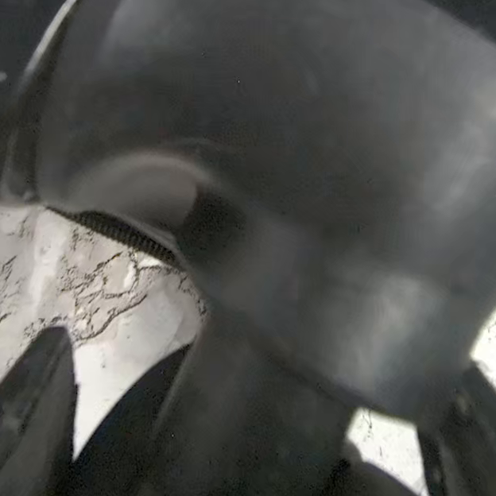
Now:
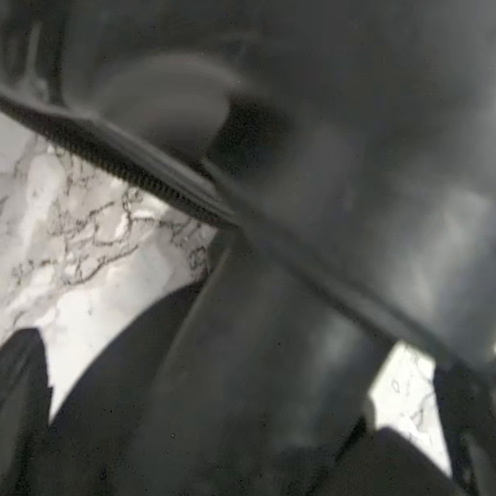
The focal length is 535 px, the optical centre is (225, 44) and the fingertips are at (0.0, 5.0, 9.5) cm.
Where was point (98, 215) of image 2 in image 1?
[105, 267]
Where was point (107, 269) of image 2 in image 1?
[118, 321]
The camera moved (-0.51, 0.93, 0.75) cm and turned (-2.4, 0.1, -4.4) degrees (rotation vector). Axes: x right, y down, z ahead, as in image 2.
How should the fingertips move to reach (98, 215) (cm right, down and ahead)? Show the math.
In image 1: (105, 267)
Lens distortion: small, but non-square pixels can throw off triangulation
Estimated depth ≈ 26.3 cm
Right of the camera ≈ -6.3 cm
Down from the camera ≈ 7.9 cm
Offset = (right, down, depth) - fingertips = (-6.3, 7.9, 26.3) - (0.0, 5.0, 9.5) = (-6.3, 2.9, 16.8) cm
Is that point where the fingertips would close? no
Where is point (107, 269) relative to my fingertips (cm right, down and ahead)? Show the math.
In image 1: (118, 321)
Lens distortion: small, but non-square pixels can throw off triangulation
Estimated depth ≈ 25.9 cm
Right of the camera ≈ -5.7 cm
Down from the camera ≈ 10.2 cm
Offset = (right, down, depth) - fingertips = (-5.7, 10.2, 25.9) - (0.0, 5.0, 9.5) = (-5.7, 5.2, 16.4) cm
Is that point where the fingertips would close? no
